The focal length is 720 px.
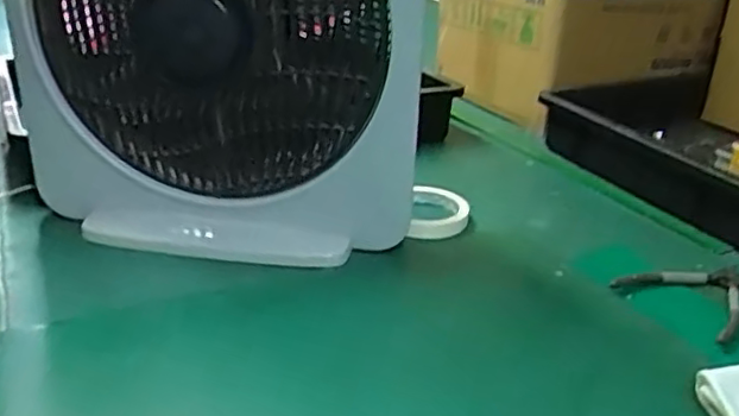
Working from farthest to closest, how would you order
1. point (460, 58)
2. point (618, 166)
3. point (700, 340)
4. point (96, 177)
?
point (460, 58) > point (618, 166) > point (96, 177) > point (700, 340)

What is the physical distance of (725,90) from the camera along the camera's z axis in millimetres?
1049

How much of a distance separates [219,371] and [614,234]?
440mm

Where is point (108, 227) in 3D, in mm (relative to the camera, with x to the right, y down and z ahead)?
(-247, 19, 689)

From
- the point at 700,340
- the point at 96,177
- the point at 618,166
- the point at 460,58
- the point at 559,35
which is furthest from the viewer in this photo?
the point at 460,58

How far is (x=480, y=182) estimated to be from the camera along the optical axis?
0.88 meters

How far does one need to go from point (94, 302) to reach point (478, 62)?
811 mm

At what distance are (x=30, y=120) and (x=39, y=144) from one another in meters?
0.02

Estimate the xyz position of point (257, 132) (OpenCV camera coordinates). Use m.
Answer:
(-0.100, -0.067, 0.646)

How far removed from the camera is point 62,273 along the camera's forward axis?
2.093 feet

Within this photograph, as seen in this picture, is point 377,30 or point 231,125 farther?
point 231,125

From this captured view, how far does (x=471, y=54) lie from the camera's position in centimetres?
121.2

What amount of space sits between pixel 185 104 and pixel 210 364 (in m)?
0.24

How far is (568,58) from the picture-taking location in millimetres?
1118

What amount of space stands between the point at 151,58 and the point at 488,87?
75.4cm

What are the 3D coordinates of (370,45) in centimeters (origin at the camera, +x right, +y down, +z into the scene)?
(0.1, -13.3, 59.0)

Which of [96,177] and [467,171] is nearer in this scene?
[96,177]

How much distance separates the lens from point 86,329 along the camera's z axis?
567mm

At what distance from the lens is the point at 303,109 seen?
62.6cm

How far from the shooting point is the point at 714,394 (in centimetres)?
49.0

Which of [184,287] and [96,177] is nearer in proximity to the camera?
[184,287]

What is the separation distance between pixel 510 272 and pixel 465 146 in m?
0.38

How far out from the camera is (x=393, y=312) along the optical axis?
0.62m
